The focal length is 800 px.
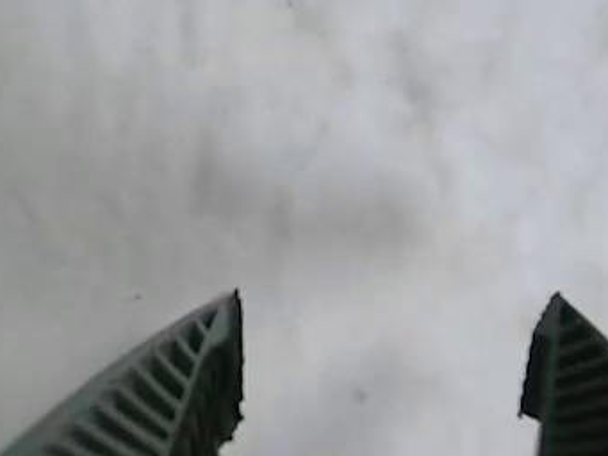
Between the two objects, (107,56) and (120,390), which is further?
(107,56)

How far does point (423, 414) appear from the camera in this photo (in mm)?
157

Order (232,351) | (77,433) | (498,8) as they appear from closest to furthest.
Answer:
(77,433), (232,351), (498,8)

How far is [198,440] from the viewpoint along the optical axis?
10.2cm

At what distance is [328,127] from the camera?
0.15 metres

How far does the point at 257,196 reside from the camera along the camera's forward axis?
0.510ft

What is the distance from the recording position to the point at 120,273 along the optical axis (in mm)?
160

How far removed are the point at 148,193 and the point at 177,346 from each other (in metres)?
0.05

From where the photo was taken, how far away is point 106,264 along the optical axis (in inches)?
6.32

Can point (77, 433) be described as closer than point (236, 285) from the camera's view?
Yes

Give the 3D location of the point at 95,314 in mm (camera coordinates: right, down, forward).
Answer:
(-42, 17, 162)

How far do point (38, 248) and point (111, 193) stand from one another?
19 millimetres

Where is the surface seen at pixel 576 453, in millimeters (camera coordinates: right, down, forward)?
(31, 25, 93)

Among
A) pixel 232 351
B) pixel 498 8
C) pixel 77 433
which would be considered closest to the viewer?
pixel 77 433

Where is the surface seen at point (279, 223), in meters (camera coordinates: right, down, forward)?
(-0.005, -0.001, 0.156)

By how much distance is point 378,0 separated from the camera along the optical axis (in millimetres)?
148

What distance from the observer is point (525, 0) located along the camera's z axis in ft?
0.48

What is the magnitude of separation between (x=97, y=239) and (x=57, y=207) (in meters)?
0.01

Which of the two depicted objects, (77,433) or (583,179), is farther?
(583,179)

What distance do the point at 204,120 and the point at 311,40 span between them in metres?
0.03

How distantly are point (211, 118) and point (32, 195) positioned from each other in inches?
1.56

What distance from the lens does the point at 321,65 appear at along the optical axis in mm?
151
